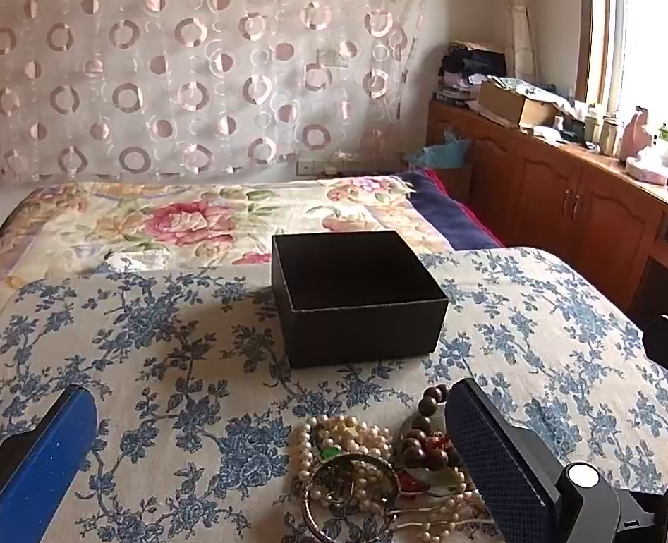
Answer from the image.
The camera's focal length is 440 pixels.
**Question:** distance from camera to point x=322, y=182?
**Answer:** It's 1511 millimetres away.

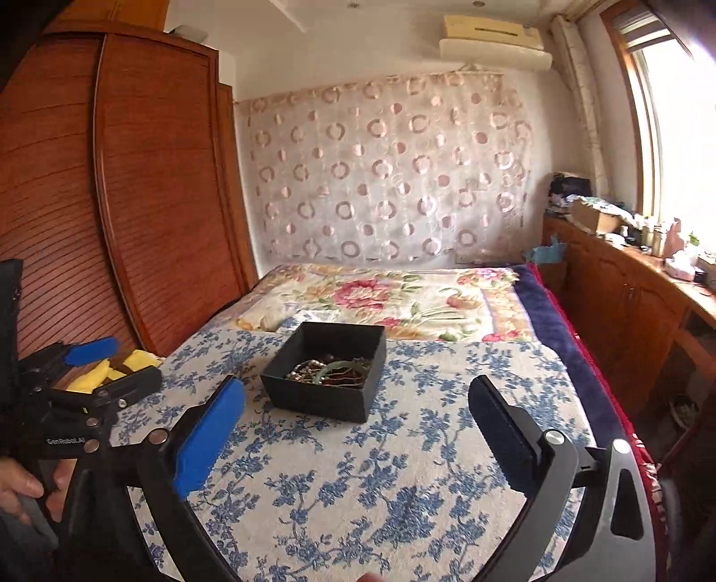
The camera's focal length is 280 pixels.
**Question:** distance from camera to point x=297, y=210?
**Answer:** It's 2183 millimetres away.

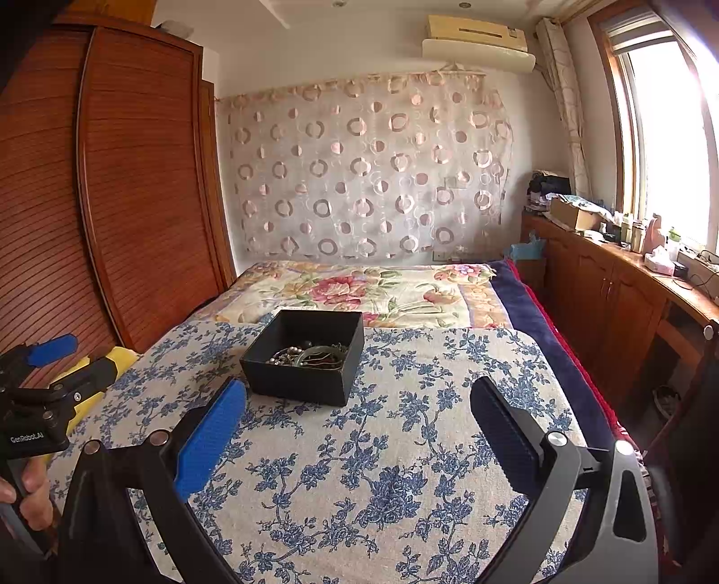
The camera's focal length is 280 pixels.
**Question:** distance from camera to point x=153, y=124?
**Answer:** It's 739 millimetres away.

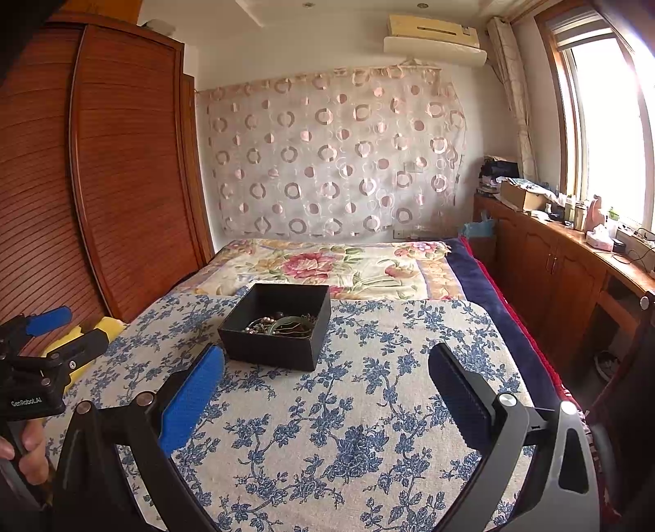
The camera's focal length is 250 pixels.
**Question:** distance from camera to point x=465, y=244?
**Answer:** It's 1313 millimetres away.

